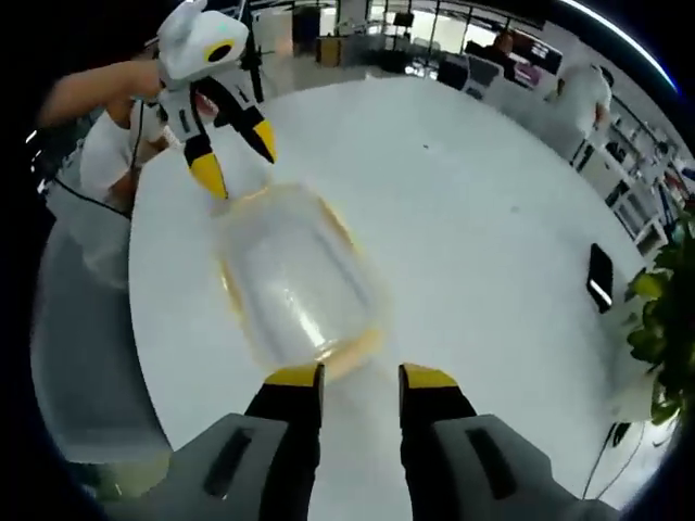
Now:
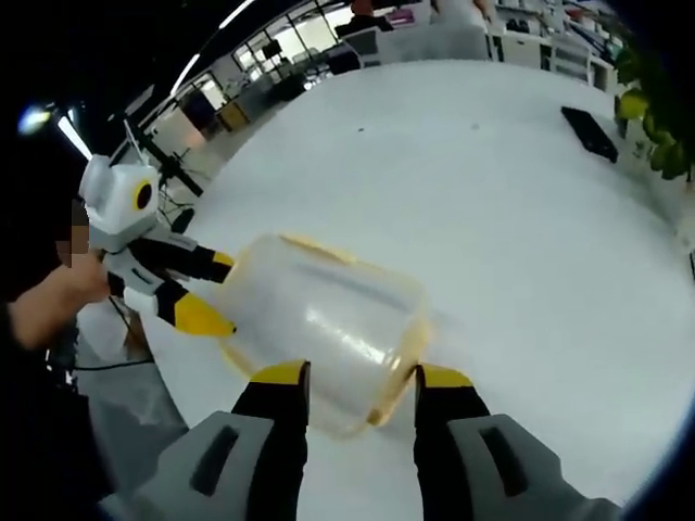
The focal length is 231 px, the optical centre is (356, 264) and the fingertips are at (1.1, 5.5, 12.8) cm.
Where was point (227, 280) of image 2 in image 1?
[246, 199]
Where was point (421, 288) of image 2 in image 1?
[391, 301]
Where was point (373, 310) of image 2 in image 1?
[341, 293]
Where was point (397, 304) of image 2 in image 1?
[363, 298]
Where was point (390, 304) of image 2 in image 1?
[357, 295]
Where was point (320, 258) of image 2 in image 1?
[335, 235]
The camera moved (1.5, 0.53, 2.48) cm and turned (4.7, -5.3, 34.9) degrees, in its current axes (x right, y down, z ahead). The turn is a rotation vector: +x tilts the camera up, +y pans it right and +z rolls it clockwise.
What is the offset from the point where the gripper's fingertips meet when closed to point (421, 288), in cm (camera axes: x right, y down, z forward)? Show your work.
Match in image 1: (391, 301)
Lens distortion: too large to triangulate
Depth: about 20.1 cm
Right of the camera: about 5.9 cm
Down from the camera: about 2.1 cm
From the fingertips = (right, down, depth) - fingertips = (5.9, 2.1, 20.1) - (1.1, 5.5, 12.8) = (4.8, -3.4, 7.3) cm
Between the fingers? no
